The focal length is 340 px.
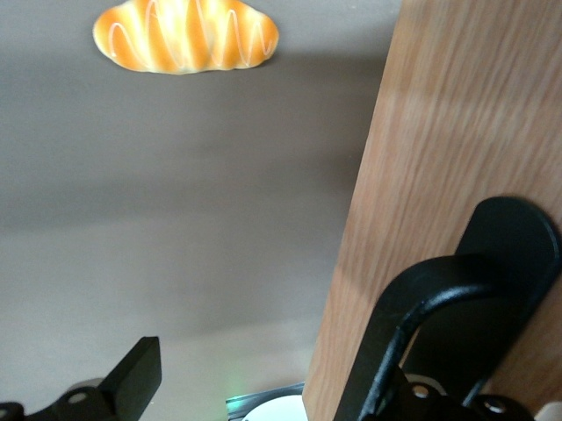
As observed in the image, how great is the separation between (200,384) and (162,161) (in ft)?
1.191

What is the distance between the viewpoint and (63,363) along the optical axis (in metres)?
0.430

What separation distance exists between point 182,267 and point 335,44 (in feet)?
0.940

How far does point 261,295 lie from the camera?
1.470ft

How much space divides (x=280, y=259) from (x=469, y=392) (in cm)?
31.0

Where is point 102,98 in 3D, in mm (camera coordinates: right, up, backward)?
(-154, 99, -287)

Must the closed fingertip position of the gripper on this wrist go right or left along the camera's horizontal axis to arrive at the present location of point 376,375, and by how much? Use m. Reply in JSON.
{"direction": "right", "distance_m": 0.043}

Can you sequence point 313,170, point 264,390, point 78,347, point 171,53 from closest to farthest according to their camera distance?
1. point 171,53
2. point 313,170
3. point 78,347
4. point 264,390

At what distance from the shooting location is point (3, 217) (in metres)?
0.320

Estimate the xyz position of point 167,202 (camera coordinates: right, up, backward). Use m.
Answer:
(-0.119, 0.014, -0.349)

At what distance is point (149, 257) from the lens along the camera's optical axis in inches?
14.89

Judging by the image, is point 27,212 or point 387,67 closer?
point 387,67

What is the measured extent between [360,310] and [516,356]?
82 millimetres

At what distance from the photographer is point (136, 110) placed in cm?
29.8

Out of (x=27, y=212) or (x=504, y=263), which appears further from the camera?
(x=27, y=212)

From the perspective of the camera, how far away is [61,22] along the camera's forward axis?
25.5 centimetres

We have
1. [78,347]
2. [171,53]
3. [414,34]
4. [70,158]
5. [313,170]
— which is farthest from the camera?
[78,347]

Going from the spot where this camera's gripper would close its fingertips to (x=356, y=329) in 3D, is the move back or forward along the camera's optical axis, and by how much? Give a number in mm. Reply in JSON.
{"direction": "forward", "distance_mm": 20}

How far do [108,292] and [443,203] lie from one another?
383 mm

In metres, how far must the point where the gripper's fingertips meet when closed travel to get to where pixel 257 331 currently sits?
0.339

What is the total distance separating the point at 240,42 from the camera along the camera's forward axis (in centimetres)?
26.1

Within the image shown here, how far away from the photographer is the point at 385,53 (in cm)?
32.4

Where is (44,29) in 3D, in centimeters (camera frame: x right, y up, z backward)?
(-18.0, 14.0, -25.5)

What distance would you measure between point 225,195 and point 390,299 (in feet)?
0.892

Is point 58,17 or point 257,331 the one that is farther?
point 257,331

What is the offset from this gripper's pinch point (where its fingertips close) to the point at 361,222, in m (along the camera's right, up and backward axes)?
(0.053, 0.049, -0.014)

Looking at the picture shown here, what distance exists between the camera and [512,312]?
0.101 m
